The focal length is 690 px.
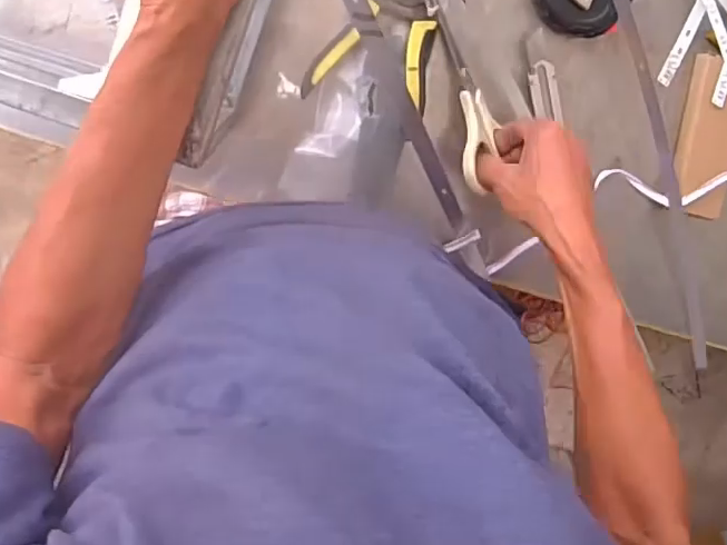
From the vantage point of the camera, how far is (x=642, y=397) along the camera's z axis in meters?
0.440

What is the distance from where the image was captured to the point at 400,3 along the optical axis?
55.0cm

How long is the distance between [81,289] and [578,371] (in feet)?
1.111

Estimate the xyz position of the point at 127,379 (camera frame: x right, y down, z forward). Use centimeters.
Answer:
(-12.6, 6.0, 35.2)

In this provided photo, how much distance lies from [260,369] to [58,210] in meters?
0.132

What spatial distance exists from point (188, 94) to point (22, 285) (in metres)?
0.136

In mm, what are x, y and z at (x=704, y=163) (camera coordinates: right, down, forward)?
(337, -96, 607)

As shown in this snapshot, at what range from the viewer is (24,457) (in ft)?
0.885

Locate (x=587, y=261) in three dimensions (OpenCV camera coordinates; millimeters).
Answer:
(156, -5, 459)

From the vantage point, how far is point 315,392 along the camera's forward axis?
12.45 inches

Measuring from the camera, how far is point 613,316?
454 millimetres

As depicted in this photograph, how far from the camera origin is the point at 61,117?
371 mm

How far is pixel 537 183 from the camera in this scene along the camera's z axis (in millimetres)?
483

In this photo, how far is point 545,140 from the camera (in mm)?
502

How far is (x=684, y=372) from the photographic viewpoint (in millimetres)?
1518
